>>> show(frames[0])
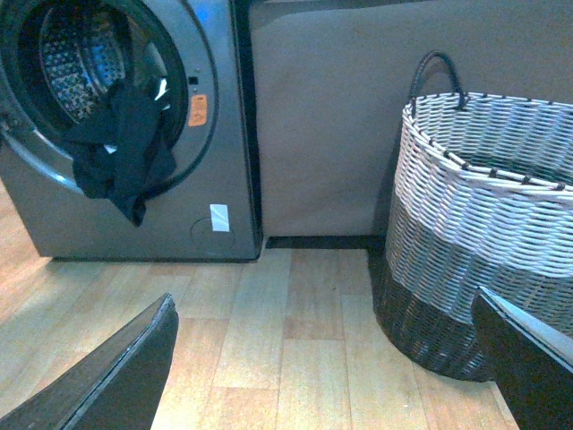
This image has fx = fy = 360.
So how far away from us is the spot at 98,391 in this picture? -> approx. 2.6 in
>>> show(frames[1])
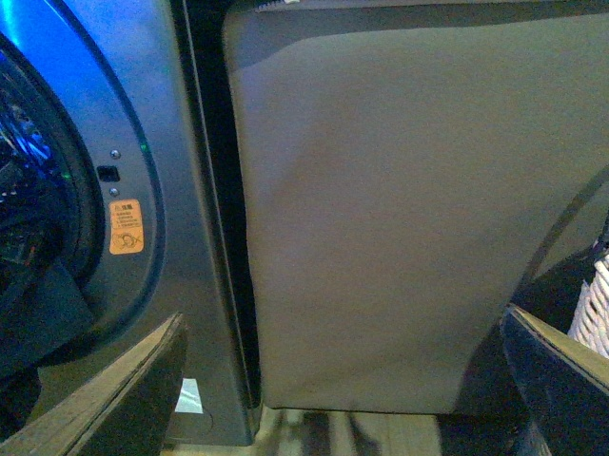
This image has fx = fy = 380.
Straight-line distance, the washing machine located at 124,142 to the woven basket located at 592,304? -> approx. 15.4 in
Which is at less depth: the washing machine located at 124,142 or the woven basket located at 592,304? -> the woven basket
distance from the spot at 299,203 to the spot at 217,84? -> approx. 5.2 in
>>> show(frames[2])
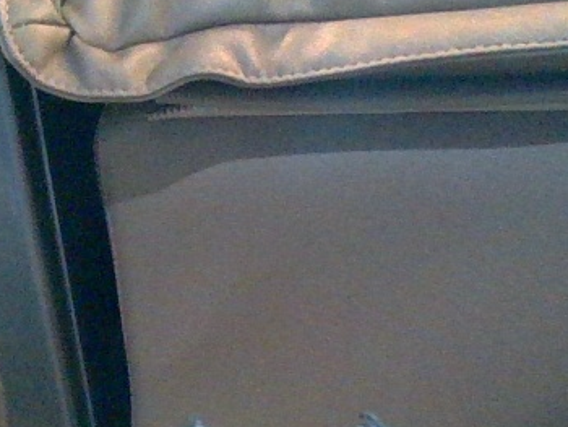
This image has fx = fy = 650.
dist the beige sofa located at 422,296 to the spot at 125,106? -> approx. 7.3 in
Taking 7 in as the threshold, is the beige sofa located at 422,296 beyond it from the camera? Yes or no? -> yes
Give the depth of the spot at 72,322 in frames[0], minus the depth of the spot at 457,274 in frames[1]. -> 16.3 in
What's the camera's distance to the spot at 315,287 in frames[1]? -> approx. 16.8 in
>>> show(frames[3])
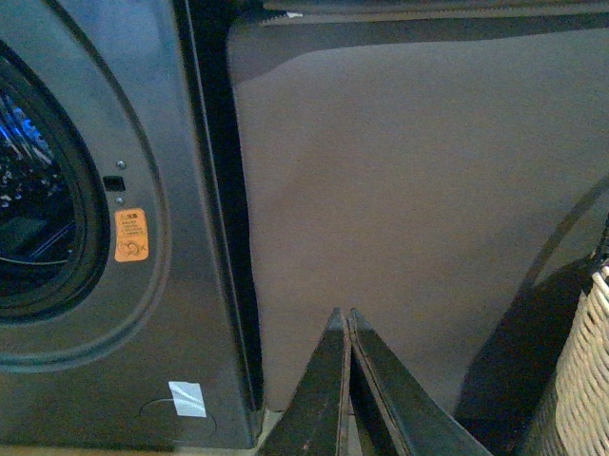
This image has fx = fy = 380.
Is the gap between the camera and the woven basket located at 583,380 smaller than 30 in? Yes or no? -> yes
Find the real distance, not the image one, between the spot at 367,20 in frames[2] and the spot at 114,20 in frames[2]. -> approx. 4.2 in
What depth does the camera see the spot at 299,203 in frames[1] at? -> approx. 14.6 in
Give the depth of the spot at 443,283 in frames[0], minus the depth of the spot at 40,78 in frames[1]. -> 10.8 in
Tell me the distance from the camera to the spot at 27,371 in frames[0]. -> approx. 27.6 in
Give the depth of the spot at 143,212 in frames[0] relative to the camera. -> approx. 33.8 in
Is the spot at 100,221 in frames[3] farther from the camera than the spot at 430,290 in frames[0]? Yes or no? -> no
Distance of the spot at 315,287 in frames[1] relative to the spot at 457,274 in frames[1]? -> approx. 6.0 in
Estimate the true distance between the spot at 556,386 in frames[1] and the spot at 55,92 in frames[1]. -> approx. 14.9 in
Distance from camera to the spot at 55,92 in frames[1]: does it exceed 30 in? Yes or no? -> no
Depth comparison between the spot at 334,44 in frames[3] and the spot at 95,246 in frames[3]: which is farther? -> the spot at 95,246 in frames[3]
